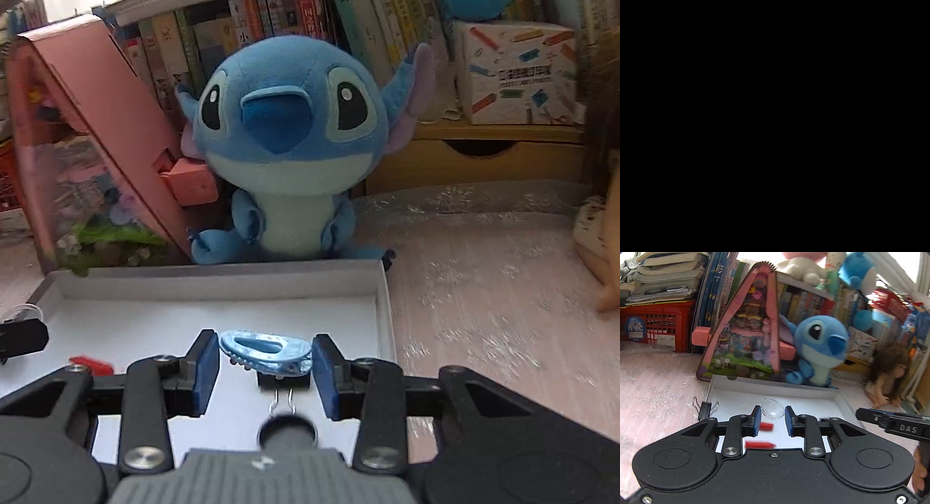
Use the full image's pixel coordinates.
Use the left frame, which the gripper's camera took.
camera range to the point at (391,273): 32.6 cm
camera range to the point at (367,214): 37.5 cm
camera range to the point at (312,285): 30.3 cm
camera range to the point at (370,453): 6.1 cm
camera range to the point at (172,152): 35.3 cm
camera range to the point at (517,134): 34.2 cm
